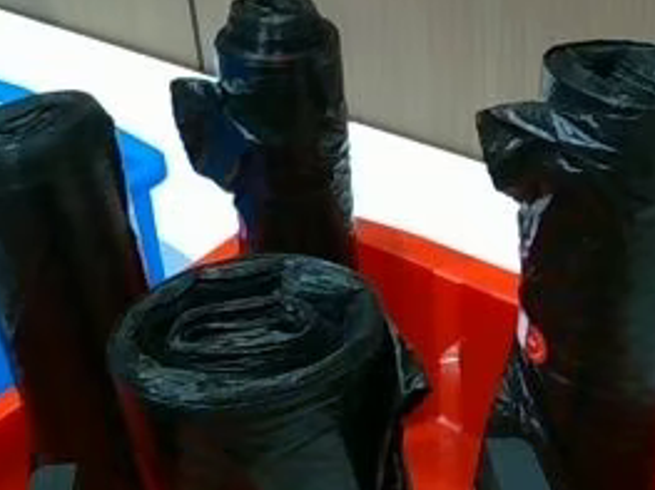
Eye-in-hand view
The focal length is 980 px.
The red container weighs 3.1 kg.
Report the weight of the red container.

The red container weighs 3.1 kg.

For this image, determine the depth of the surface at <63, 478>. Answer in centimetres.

The depth is 18 centimetres.

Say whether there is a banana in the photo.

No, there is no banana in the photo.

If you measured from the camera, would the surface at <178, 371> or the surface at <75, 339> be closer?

the surface at <178, 371>

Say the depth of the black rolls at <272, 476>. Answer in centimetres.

Roughly 16 centimetres.

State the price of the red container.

The photo doesn't show what the red container cost, so I can't tell.

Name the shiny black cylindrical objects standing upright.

Rolls of black plastic bags

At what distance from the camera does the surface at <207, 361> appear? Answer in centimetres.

Its depth is about 17 centimetres.

